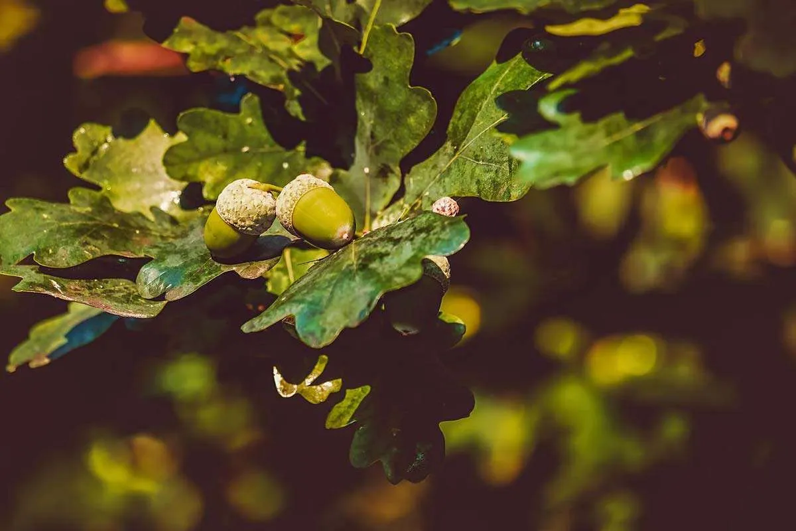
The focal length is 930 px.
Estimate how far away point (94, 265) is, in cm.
29.7
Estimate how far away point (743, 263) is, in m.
0.364
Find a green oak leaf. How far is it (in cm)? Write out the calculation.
Position in the image: (361, 276)
Edges: (243, 330), (462, 219)
Apparent size = sqrt((462 - 243)^2 + (330 - 219)^2) = 246 px
True size ≈ 6.5 cm
Depth = focal length * true size / apparent size = 930 * 6.5 / 246 = 24.6 cm
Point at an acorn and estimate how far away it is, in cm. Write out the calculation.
Position in the image: (239, 218)
Edges: (212, 255), (263, 184)
Apparent size = sqrt((263 - 212)^2 + (255 - 184)^2) = 87 px
True size ≈ 2.6 cm
Depth = focal length * true size / apparent size = 930 * 2.6 / 87 = 27.8 cm
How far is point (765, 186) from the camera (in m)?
0.352
